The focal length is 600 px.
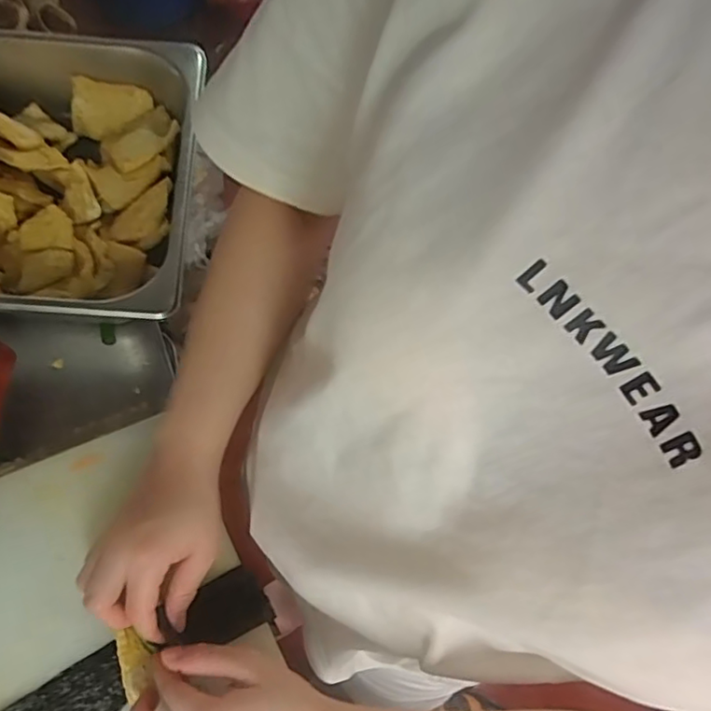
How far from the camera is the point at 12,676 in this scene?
0.338 m

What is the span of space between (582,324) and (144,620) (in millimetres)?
299

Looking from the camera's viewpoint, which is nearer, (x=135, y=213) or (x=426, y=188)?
(x=426, y=188)

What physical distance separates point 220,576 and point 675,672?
285mm

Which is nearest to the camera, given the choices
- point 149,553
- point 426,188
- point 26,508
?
point 426,188

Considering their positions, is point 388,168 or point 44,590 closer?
point 388,168

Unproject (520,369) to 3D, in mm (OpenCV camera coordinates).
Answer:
(55, 8, 227)

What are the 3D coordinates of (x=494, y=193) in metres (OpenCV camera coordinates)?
(0.040, -0.046, 0.209)

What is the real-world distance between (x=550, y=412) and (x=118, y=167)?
0.440 meters

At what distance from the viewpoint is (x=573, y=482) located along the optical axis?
0.221m

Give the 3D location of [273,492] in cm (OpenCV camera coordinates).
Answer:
(-5.4, 9.0, 37.4)

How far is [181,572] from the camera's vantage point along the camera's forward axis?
1.193ft

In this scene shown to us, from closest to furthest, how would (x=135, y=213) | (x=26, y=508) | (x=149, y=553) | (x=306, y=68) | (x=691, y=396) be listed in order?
1. (x=691, y=396)
2. (x=306, y=68)
3. (x=149, y=553)
4. (x=26, y=508)
5. (x=135, y=213)

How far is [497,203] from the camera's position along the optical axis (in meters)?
0.209

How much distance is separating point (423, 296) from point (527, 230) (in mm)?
38

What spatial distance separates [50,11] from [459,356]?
0.675 m

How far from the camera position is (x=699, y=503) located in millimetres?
193

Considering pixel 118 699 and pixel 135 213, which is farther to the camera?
pixel 135 213

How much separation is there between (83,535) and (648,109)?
383mm

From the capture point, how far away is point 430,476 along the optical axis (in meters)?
0.258

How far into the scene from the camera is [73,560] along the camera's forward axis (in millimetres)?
380

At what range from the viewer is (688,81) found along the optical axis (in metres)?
0.182

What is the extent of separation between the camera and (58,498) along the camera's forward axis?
1.296 ft
